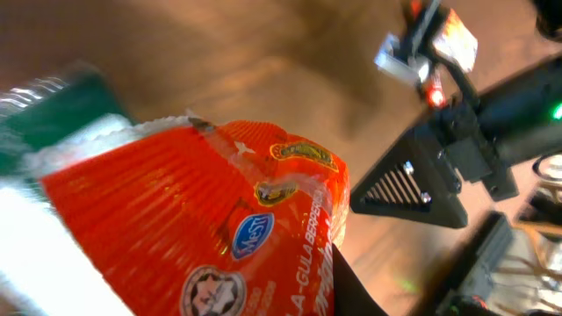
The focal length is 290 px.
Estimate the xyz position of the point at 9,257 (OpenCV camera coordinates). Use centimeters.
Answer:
(-19.4, 7.0, 20.0)

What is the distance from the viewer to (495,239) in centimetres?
47.0

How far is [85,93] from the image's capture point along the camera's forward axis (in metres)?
0.227

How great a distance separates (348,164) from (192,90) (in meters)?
0.198

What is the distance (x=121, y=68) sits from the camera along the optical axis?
0.239 meters

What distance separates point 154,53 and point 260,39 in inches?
4.19

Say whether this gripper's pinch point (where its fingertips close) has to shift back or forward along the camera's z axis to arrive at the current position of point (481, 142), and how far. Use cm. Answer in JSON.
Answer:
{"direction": "forward", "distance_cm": 7.1}

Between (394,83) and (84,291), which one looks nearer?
(84,291)

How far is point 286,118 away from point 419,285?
1.039 feet

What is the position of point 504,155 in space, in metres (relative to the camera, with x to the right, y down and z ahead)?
(0.136, -0.002, 0.173)

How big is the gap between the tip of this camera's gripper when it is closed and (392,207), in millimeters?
120

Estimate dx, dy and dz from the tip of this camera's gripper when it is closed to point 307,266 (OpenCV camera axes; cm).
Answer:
(0.7, -0.7, -2.6)

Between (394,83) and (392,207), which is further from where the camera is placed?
(394,83)

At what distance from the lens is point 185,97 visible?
263 mm

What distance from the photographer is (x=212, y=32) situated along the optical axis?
0.274 m

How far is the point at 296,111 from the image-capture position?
31.7 centimetres

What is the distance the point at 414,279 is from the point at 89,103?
44.6 centimetres

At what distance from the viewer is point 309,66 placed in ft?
1.066

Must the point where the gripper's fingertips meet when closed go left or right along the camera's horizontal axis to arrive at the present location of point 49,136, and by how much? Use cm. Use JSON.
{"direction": "left", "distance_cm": 17.8}

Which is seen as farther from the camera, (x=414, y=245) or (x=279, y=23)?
(x=414, y=245)

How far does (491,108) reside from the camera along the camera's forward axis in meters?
0.174

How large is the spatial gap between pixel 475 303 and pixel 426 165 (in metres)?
0.348

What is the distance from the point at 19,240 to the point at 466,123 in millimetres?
311

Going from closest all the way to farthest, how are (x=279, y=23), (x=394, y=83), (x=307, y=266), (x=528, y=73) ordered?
(x=307, y=266) → (x=528, y=73) → (x=279, y=23) → (x=394, y=83)

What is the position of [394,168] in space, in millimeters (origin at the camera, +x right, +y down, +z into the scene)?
(71, 6, 181)

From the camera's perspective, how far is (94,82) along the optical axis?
22.9 centimetres

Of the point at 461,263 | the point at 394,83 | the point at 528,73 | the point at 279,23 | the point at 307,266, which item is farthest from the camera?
the point at 461,263
